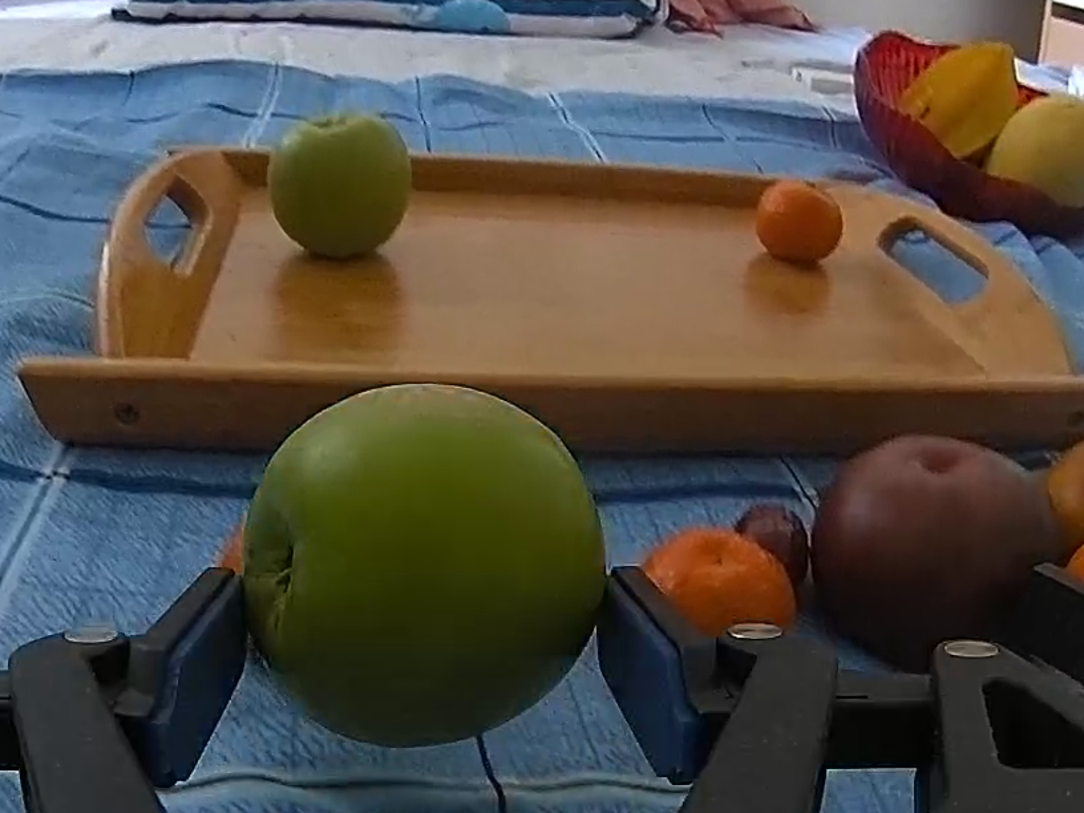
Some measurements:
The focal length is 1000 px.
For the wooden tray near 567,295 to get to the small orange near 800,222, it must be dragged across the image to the right.
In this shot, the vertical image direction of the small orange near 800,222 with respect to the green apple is up.
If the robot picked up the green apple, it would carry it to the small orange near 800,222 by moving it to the right in the frame.
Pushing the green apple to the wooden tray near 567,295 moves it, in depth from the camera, farther
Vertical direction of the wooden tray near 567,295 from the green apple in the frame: up
